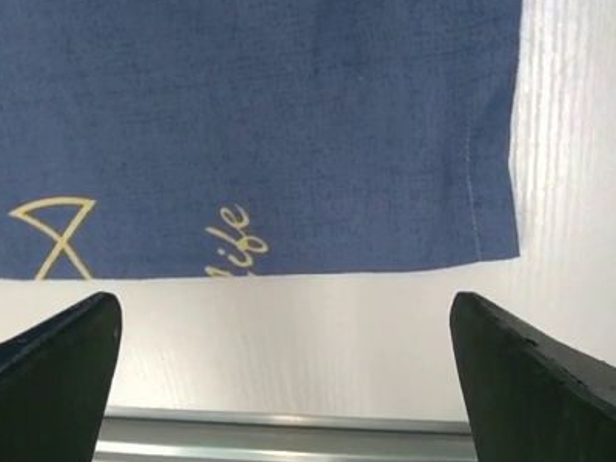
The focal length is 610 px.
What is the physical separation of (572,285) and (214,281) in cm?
18.9

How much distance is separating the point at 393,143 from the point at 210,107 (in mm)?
89

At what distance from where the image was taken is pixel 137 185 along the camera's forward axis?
0.312 meters

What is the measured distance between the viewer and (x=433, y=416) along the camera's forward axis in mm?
361

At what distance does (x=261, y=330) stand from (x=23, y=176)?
6.08 inches

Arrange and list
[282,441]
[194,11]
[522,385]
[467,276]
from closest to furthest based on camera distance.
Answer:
[522,385]
[194,11]
[467,276]
[282,441]

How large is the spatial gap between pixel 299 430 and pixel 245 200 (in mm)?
160

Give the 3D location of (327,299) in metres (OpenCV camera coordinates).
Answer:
(0.010, 0.037, 0.332)

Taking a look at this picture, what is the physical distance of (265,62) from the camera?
27.6cm

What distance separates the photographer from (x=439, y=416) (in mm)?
361

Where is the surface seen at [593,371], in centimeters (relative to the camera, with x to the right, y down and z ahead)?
(4.5, 2.2, 9.5)

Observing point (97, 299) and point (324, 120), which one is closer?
point (97, 299)

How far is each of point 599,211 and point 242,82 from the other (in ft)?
0.597

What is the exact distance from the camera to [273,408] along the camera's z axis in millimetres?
373

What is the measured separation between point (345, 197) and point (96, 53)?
13.9 cm

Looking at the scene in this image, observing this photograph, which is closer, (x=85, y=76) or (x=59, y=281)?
(x=85, y=76)

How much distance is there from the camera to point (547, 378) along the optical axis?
0.094 metres

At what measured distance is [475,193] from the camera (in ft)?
0.953

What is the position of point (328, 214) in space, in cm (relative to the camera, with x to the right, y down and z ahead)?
(1.0, -0.8, 30.7)

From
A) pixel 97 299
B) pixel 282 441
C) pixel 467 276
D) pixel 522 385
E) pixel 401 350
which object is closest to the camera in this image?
pixel 522 385

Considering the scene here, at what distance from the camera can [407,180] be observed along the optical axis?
0.958 ft

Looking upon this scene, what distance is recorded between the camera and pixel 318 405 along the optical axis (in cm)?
36.8

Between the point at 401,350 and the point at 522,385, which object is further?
the point at 401,350
